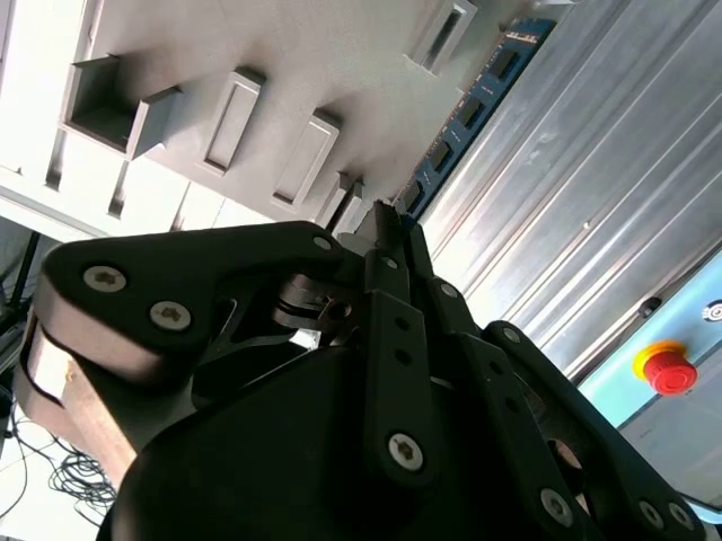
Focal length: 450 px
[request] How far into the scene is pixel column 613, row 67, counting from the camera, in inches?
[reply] Approx. 9.7 in.
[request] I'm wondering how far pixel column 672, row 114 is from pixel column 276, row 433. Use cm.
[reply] Approx. 29.8 cm.
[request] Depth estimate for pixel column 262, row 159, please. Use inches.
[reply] Approx. 10.5 in.
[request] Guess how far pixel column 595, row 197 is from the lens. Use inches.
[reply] Approx. 11.2 in.
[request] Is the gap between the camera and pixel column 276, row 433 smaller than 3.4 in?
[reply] Yes.
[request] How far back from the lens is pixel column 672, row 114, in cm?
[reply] Approx. 26.0 cm.
